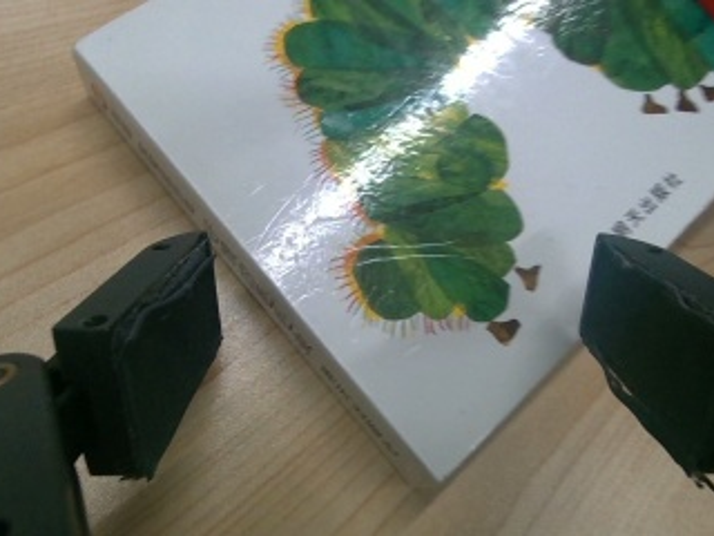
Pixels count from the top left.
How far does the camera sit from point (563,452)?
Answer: 4.7 inches
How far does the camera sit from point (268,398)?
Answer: 4.3 inches
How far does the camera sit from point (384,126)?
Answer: 4.8 inches
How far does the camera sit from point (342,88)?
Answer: 4.9 inches
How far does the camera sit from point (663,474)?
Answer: 4.8 inches
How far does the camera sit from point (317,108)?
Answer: 4.8 inches
